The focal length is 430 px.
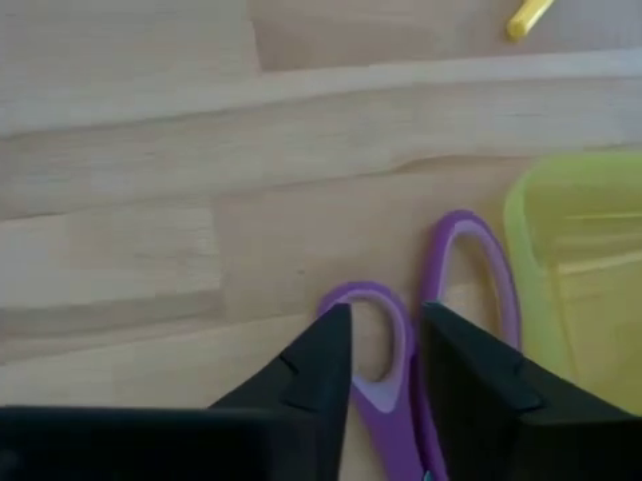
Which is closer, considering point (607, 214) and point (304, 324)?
point (304, 324)

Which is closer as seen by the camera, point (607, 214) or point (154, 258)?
point (154, 258)

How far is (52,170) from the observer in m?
0.152

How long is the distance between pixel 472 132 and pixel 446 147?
0.014 m

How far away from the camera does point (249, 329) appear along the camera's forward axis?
15.2 centimetres

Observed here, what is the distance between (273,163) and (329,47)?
55 millimetres

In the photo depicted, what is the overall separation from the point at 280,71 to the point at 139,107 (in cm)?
5.4

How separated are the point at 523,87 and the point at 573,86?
0.082 ft

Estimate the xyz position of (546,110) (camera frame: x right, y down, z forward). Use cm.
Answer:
(9.8, -5.7, 18.6)

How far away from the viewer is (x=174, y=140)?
16.0 centimetres

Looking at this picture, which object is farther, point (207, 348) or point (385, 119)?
point (385, 119)

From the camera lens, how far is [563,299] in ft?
0.563

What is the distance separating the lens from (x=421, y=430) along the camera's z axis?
0.149 m

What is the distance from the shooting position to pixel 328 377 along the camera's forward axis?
6.7 centimetres

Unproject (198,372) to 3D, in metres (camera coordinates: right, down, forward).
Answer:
(-0.042, 0.045, 0.147)

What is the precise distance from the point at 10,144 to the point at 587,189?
223 millimetres

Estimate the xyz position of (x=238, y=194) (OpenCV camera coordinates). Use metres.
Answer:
(-0.030, -0.017, 0.160)

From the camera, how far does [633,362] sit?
171 millimetres

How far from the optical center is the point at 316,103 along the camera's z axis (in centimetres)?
17.1

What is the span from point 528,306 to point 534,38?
0.395 feet

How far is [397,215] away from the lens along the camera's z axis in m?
0.168
